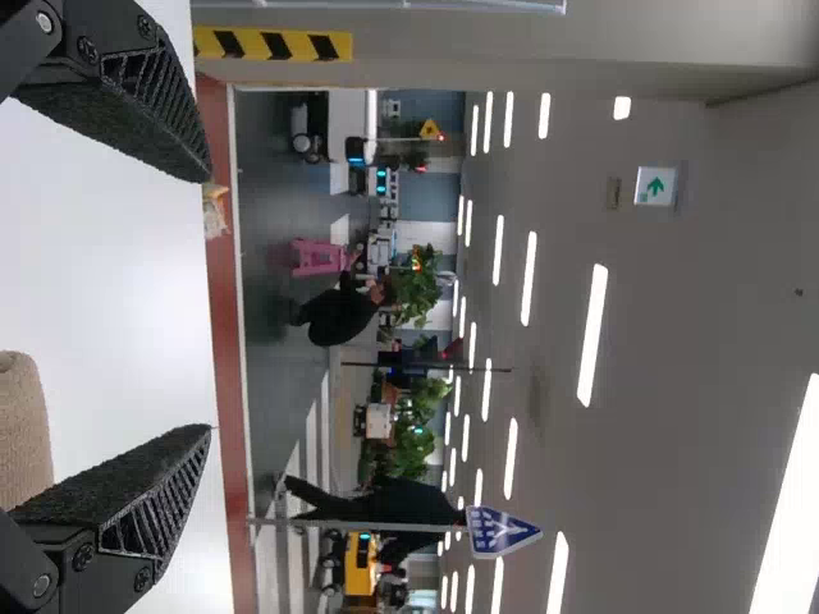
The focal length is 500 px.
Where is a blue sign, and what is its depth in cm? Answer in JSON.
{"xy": [502, 531], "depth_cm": 340.9}
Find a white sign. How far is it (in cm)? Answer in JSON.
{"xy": [658, 187], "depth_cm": 302.1}
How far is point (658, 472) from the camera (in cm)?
325.3
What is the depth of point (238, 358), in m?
3.228
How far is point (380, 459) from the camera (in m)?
10.788
